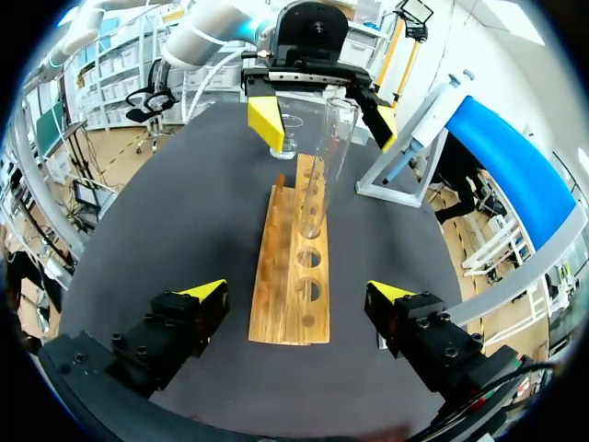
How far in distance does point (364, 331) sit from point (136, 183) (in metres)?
0.472

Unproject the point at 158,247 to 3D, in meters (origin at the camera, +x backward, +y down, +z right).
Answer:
(-0.226, 0.047, -0.202)

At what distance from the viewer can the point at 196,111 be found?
5.401 feet

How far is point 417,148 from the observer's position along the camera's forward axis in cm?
22.7

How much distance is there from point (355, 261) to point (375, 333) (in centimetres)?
11.0

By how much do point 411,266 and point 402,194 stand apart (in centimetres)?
17.1

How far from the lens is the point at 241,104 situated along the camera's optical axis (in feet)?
2.019

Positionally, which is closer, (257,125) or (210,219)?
(257,125)

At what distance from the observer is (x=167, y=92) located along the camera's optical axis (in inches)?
48.02

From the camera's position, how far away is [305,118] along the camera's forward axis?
593 mm

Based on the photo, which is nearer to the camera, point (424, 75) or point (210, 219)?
point (210, 219)

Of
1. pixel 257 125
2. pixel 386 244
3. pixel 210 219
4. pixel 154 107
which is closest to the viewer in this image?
pixel 257 125

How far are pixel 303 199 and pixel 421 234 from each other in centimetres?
27.3

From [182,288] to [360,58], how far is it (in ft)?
6.254

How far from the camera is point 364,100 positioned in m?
0.157

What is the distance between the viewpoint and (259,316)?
0.190m

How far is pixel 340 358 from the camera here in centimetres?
17.7

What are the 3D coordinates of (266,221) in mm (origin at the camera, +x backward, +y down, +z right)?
(-279, 9, -46)

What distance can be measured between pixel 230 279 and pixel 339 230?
17.9 cm

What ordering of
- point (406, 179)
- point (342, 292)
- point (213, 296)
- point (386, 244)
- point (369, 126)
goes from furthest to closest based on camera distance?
point (406, 179) → point (386, 244) → point (342, 292) → point (369, 126) → point (213, 296)

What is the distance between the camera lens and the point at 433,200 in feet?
6.170

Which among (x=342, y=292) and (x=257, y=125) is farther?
(x=342, y=292)

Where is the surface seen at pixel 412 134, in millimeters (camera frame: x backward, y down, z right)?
(-220, -112, 159)
